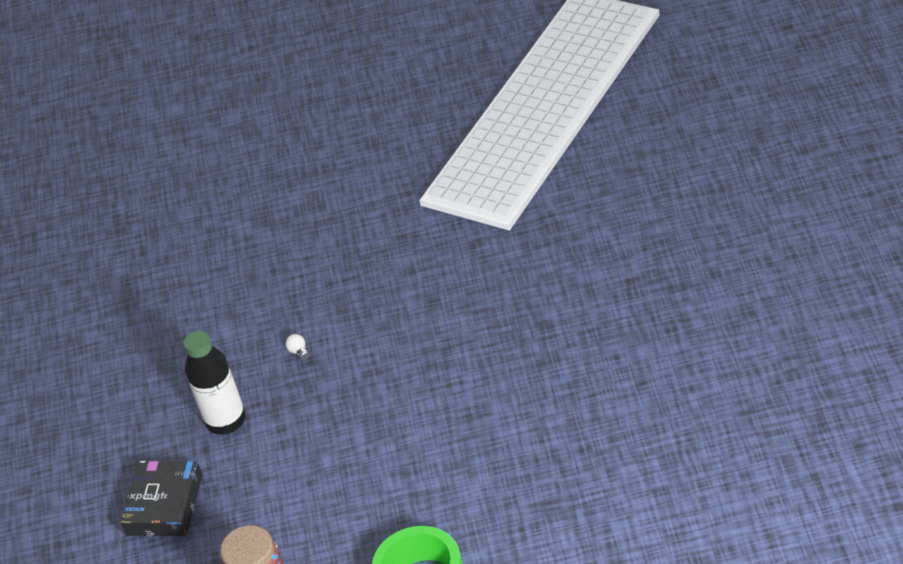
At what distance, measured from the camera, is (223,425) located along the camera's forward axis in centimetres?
265.1

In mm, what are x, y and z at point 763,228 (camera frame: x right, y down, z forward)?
(381, -66, 2748)

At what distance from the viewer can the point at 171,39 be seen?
3198mm

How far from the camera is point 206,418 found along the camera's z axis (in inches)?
104.32

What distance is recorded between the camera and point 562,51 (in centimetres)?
301.7

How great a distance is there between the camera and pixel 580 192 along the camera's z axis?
2.844 meters

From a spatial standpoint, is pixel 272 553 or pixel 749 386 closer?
pixel 272 553

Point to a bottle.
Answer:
(212, 385)

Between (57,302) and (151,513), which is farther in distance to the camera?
(57,302)

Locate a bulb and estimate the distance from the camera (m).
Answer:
(297, 346), 2.716 m

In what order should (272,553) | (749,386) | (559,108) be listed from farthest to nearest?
(559,108)
(749,386)
(272,553)

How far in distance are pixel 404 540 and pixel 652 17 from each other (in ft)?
3.021

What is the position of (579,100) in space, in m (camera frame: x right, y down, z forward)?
(0.167, -0.237, 2.939)

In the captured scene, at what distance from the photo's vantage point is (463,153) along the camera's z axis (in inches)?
114.40

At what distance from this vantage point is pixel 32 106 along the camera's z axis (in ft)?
10.322

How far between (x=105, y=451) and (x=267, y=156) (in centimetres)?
51.2

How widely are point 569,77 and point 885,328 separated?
0.600 m

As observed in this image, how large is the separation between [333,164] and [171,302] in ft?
0.968

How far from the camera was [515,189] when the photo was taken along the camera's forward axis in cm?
284.3
